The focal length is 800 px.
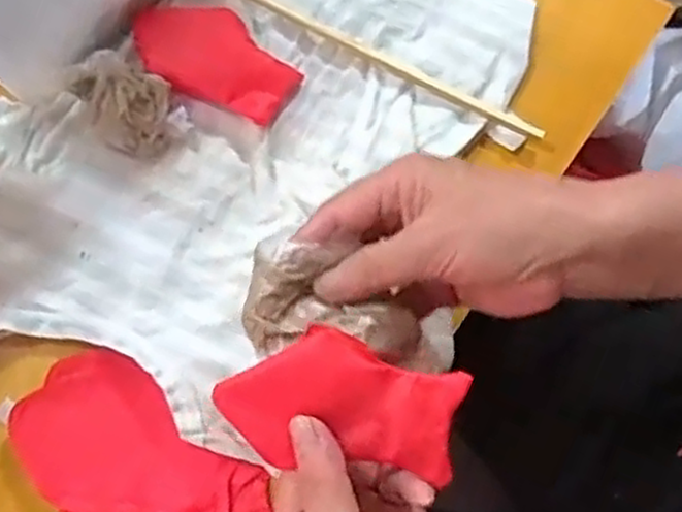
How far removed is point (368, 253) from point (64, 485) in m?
0.193

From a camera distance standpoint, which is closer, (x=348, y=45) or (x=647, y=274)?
(x=647, y=274)

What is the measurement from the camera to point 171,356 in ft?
1.330

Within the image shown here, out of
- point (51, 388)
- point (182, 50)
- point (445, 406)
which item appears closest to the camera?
point (445, 406)

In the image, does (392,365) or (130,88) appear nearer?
(392,365)

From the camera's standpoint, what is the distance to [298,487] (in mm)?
338

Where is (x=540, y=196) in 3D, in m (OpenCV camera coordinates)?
(0.083, -0.025, 0.334)

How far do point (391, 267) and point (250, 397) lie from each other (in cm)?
8.2

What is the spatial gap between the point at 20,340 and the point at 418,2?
304 mm

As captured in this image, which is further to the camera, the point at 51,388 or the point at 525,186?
the point at 51,388

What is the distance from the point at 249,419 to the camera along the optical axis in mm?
340

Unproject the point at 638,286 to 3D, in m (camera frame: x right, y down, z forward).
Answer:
(0.127, 0.013, 0.348)

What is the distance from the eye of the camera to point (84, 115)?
0.455m

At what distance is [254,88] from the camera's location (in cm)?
45.2

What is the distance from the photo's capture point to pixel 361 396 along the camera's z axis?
34.0 cm

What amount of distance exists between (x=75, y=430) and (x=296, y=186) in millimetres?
173

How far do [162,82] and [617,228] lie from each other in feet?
0.856

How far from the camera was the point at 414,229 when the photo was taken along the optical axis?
0.343m

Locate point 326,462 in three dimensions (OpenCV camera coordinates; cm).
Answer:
(-0.6, 8.5, 33.2)

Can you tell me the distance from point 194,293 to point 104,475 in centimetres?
10.2

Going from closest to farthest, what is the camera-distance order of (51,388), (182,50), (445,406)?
(445,406) → (51,388) → (182,50)

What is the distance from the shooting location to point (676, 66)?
86.6cm

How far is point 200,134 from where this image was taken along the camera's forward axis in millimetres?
457
